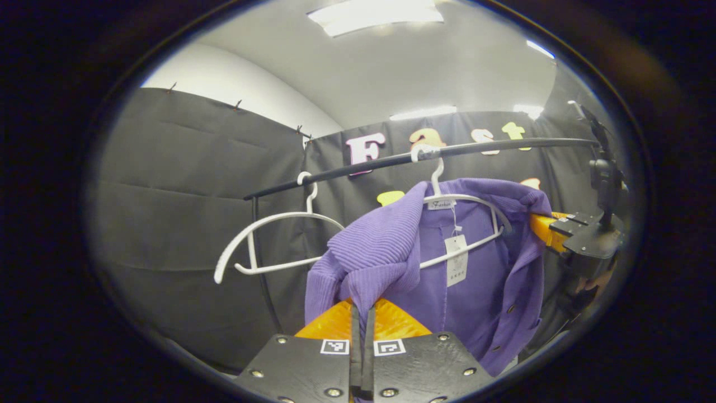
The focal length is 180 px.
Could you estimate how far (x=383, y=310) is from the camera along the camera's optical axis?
3.97 inches

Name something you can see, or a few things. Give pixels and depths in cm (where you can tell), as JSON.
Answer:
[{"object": "purple cardigan", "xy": [391, 252], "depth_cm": 13.0}, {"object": "white paper tag", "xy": [456, 260], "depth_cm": 24.5}, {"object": "white hanger", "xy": [477, 243]}, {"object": "white wall", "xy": [235, 83]}, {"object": "black rail", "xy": [391, 159], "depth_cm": 29.7}]

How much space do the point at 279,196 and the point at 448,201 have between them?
1051 millimetres

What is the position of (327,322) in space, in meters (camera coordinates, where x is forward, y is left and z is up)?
(0.085, 0.018, -0.082)

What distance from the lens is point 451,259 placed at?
0.798 ft

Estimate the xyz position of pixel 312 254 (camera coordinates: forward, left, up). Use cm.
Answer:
(109.2, 28.8, -37.3)

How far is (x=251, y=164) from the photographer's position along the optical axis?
3.126ft

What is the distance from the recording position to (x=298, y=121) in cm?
184.2

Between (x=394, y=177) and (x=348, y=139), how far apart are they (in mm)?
521

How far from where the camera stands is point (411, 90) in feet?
6.564

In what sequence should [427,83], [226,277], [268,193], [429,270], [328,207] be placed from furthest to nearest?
[427,83] > [328,207] > [226,277] > [268,193] > [429,270]

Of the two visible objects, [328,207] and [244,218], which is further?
[328,207]

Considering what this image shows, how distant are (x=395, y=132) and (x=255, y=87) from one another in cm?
155.1

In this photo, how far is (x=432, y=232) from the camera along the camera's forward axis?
0.260 meters

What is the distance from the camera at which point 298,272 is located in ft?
3.358

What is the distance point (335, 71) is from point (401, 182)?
77.75 inches

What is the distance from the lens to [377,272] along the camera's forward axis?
11.9cm

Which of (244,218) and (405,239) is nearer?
(405,239)
